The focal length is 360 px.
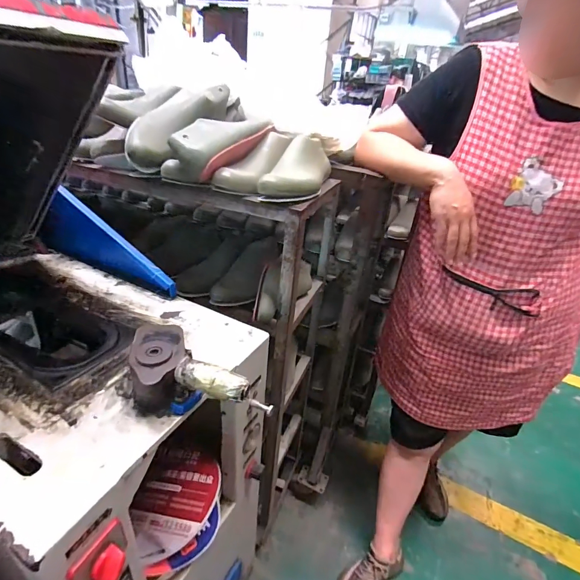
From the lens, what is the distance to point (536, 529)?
122.2cm

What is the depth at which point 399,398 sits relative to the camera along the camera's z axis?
987mm

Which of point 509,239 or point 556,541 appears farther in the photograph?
point 556,541

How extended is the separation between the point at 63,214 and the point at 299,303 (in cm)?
53.1

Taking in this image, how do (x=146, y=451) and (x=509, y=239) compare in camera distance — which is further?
(x=509, y=239)

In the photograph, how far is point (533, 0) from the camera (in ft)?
2.167

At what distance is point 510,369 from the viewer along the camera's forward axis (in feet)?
2.741

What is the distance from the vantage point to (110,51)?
445 millimetres

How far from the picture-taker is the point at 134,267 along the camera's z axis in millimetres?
697

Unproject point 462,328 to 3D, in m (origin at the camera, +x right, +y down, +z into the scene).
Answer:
(0.380, 0.086, 0.788)

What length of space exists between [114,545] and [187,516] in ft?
0.887

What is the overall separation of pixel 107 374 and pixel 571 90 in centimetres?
94.4

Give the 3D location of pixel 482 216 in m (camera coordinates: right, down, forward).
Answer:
(0.388, -0.147, 0.718)

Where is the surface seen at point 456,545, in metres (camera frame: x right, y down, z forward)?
(0.546, 0.838, 1.168)

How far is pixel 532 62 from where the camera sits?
2.235 feet

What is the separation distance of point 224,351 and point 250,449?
0.249m

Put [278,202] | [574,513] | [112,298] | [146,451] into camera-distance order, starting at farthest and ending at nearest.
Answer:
[574,513] → [112,298] → [278,202] → [146,451]

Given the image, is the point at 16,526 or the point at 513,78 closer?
the point at 16,526

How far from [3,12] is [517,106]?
77.8 centimetres

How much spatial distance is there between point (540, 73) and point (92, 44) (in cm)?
74.8

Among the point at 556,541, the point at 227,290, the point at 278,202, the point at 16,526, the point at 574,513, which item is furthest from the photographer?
the point at 574,513

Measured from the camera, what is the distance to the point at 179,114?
653 mm

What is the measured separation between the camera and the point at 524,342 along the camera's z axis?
79.3cm
